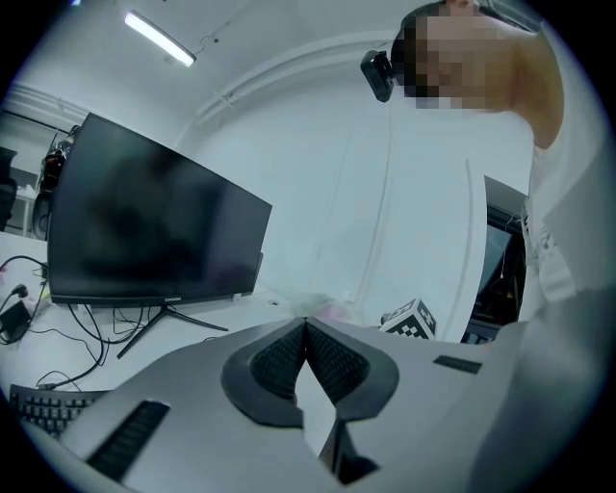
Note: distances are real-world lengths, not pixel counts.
- Please determine how far apart the spot at (320, 192) and the spot at (185, 191) are. No need to be exact.
- Approx. 78 cm
- Tell me the distance from the viewpoint to the spot at (362, 122). No need to be exact.
- Approx. 84 cm
- Pick the nearer of the spot at (393, 241) and the spot at (185, 154).
- The spot at (393, 241)
- Which is farther from the spot the photo was taken from, the spot at (199, 215) or the spot at (320, 192)?
- The spot at (320, 192)
- How much distance separates the camera from the spot at (185, 191)? No need to be exact.
- Approx. 28 cm
- I'd like the distance from the camera to the spot at (370, 138). No need to be exact.
- Approx. 80 cm
- How far apart are the spot at (362, 122) and the spot at (199, 215) in real space, point to point? No need to be exact.
- Approx. 121 cm
